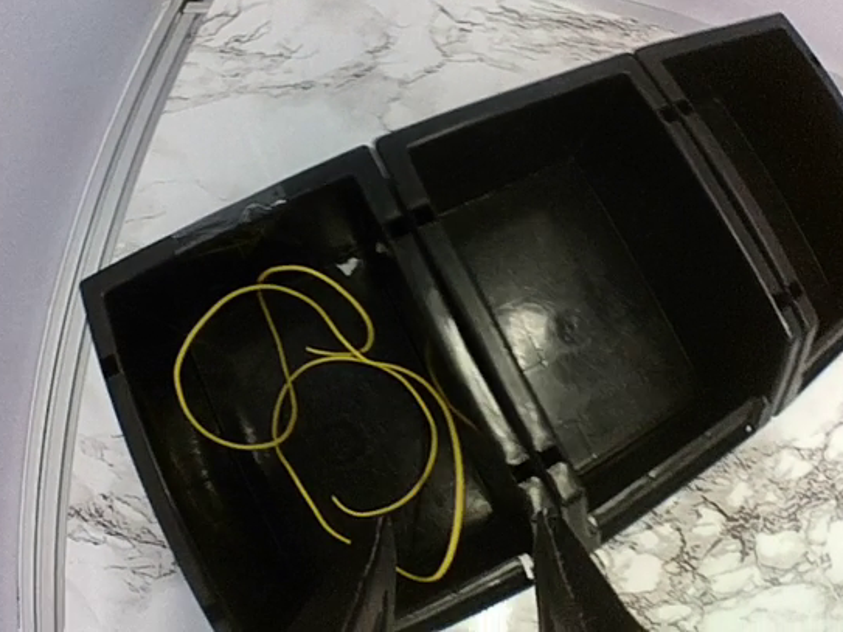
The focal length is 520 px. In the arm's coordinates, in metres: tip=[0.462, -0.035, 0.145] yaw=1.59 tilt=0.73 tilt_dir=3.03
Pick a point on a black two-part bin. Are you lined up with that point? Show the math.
Black two-part bin: pixel (624, 250)
Going straight down, the gripper lands at: (431, 476)
Gap right in the picture ≈ 0.100 m
Gap up in the picture ≈ 0.109 m
Picture right, in the arm's axes = (cos(yaw), sin(yaw)) = (cos(1.59), sin(1.59)) = (-0.019, 1.000)
Picture up, in the arm's axes = (-sin(yaw), cos(yaw)) = (-1.000, -0.019)
Move = gap right * picture right + gap up * picture up = 0.100 * (-0.019, 1.000) + 0.109 * (-1.000, -0.019) = (-0.111, 0.098) m
New position = tip + move = (0.462, -0.035) + (-0.111, 0.098) = (0.351, 0.063) m
Distance to move = sqrt((-0.111)^2 + 0.098^2) = 0.148 m
Lined up (within 0.02 m)? 0.148 >= 0.02, so no
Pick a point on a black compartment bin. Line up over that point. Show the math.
Black compartment bin: pixel (610, 289)
Going straight down, the gripper lands at: (431, 476)
Gap right in the picture ≈ 0.091 m
Gap up in the picture ≈ 0.088 m
Picture right, in the arm's axes = (cos(yaw), sin(yaw)) = (cos(1.59), sin(1.59)) = (-0.019, 1.000)
Picture up, in the arm's axes = (-sin(yaw), cos(yaw)) = (-1.000, -0.019)
Move = gap right * picture right + gap up * picture up = 0.091 * (-0.019, 1.000) + 0.088 * (-1.000, -0.019) = (-0.090, 0.089) m
New position = tip + move = (0.462, -0.035) + (-0.090, 0.089) = (0.372, 0.054) m
Distance to move = sqrt((-0.090)^2 + 0.089^2) = 0.127 m
Lined up before the move (within 0.02 m)? 0.127 >= 0.02, so no
